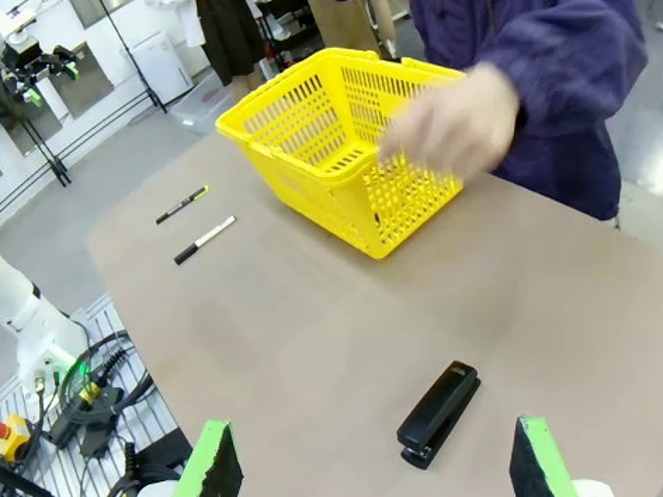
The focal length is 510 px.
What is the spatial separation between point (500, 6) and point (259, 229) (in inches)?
21.32

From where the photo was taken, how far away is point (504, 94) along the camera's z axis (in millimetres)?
430

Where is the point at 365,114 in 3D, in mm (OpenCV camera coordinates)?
(59, -238, 884)

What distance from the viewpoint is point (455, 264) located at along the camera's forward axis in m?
0.672

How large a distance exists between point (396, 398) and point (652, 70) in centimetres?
272.8

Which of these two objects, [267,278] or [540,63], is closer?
[540,63]

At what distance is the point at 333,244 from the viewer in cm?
78.6

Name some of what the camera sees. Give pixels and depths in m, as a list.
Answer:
- stapler [437,414]: 0.486 m

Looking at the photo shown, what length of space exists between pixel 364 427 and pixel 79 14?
4214 millimetres

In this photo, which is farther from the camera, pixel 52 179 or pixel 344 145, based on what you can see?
pixel 52 179

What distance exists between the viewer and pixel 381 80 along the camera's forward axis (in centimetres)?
78.9

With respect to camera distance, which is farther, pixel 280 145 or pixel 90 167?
pixel 90 167

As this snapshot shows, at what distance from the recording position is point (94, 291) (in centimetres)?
256.1

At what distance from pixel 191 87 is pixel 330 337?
396.8 centimetres

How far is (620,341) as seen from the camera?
1.656 ft

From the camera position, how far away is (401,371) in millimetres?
588

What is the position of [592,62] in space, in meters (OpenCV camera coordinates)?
(0.265, -0.196, 0.456)

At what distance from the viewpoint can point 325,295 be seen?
71.9 centimetres
